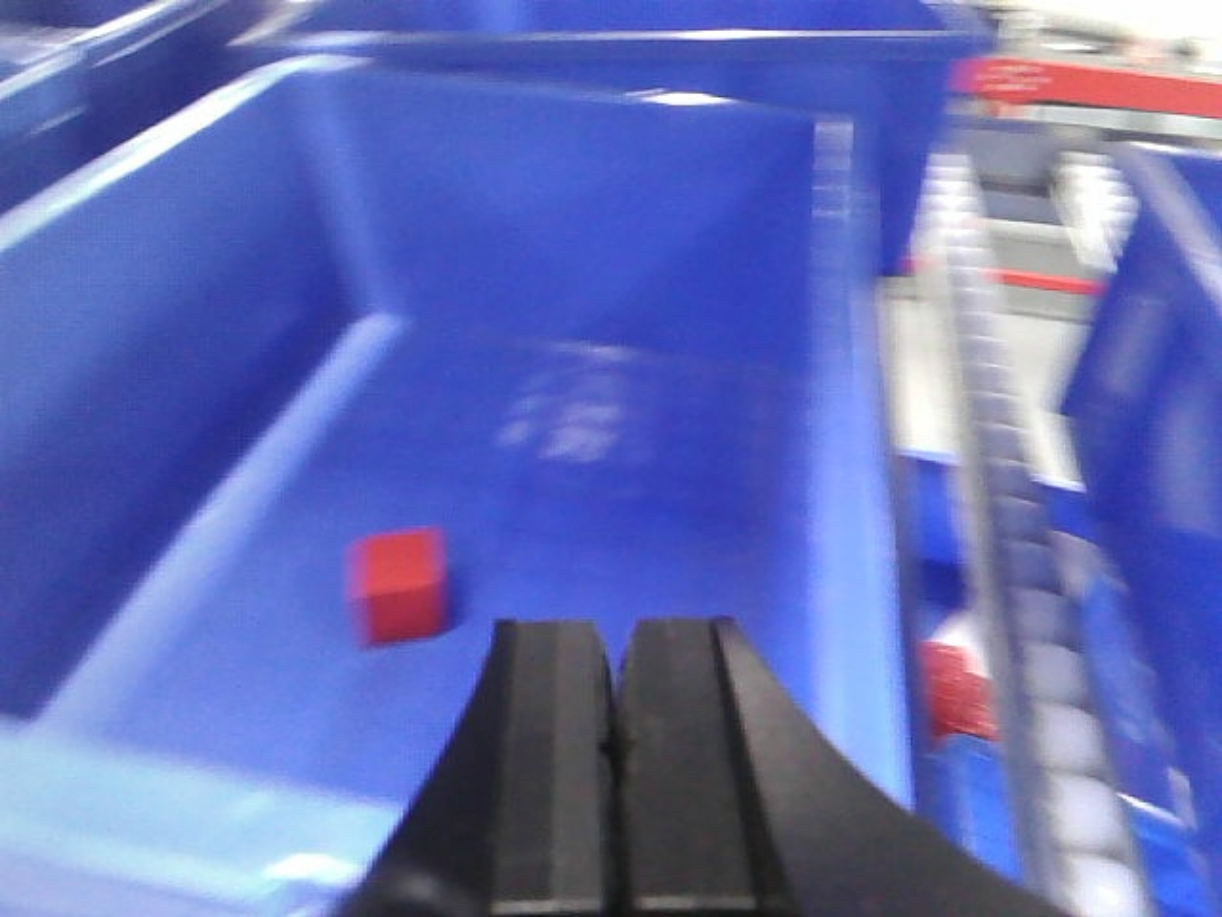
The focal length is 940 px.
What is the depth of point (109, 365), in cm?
43.8
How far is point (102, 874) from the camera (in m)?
0.180
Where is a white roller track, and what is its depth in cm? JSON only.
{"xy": [991, 440], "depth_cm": 59.3}
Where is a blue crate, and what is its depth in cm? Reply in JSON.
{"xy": [230, 383], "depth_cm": 53.3}
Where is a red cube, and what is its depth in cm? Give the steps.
Location: (398, 583)
Edge pixels: (392, 533), (408, 641)
Span in the image = sqrt((408 - 392)**2 + (641 - 533)**2) = 109 px
True span ~ 4.9 cm
Depth = focal length * true span / span in the image = 940 * 4.9 / 109 = 42.3 cm
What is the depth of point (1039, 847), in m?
0.388
